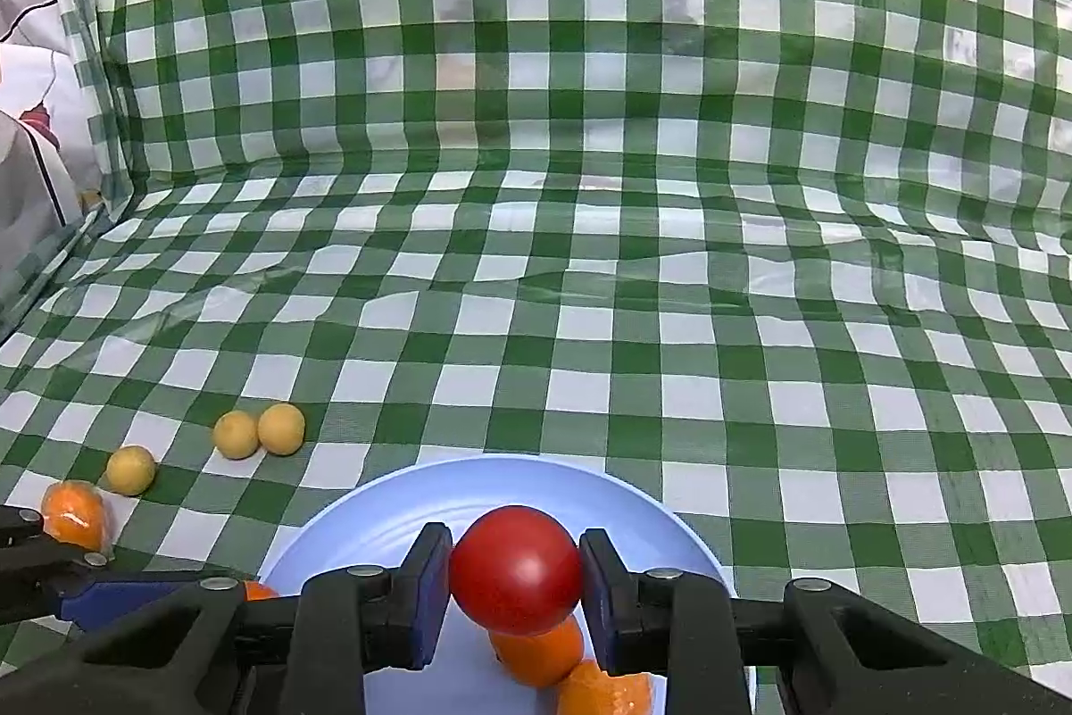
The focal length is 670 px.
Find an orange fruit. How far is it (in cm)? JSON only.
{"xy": [589, 695], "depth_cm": 21.2}
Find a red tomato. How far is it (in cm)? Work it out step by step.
Position in the image: (514, 570)
Opposite edges: (470, 527), (562, 619)
Size in pixels = √((562 − 470)² + (619 − 527)²) = 130 px
Actual size ≈ 2.7 cm
Depth = focal length × actual size ÷ size in pixels = 670 × 2.7 ÷ 130 = 13.9 cm
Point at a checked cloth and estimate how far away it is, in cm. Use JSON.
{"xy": [777, 160], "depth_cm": 51.0}
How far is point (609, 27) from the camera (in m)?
0.47
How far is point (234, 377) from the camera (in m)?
0.39
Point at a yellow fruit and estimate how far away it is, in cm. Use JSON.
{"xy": [281, 426], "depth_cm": 33.9}
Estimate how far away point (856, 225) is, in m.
0.46
